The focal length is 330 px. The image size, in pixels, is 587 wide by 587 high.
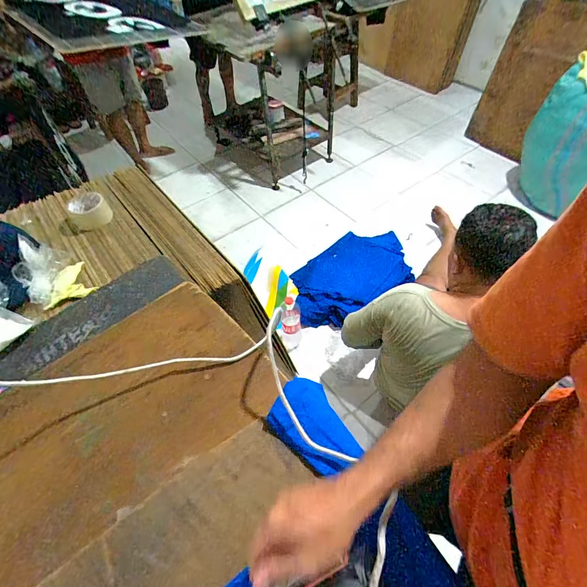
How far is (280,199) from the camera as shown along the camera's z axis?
213.0 centimetres

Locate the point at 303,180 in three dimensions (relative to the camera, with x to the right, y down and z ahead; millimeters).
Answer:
(67, -747, 2165)

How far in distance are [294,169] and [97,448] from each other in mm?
1978

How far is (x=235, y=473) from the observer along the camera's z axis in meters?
0.483

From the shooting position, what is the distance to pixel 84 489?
0.492 metres

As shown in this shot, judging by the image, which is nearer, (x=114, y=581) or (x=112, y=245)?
(x=114, y=581)

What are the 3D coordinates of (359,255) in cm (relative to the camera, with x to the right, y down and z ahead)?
(35.2, -20.1, 174.3)

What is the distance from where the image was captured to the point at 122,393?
565mm

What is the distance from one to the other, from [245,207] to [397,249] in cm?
97.5

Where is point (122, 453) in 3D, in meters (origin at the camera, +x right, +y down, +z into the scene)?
(-0.268, 0.252, 0.516)

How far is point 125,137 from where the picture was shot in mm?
2340

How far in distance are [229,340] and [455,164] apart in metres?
2.248

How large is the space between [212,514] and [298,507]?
176mm

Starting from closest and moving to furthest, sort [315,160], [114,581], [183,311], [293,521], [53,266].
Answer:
[293,521], [114,581], [183,311], [53,266], [315,160]

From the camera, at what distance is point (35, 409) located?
550 mm

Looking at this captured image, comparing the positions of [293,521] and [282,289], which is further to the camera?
[282,289]

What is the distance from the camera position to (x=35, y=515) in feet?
1.568

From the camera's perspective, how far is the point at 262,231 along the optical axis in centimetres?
191.0

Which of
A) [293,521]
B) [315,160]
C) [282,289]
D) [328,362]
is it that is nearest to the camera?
[293,521]

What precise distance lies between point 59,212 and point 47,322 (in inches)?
15.20

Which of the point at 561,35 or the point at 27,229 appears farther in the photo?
the point at 561,35

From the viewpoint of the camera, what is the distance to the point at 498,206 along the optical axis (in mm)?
806

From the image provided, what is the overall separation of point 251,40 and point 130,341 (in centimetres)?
159.4
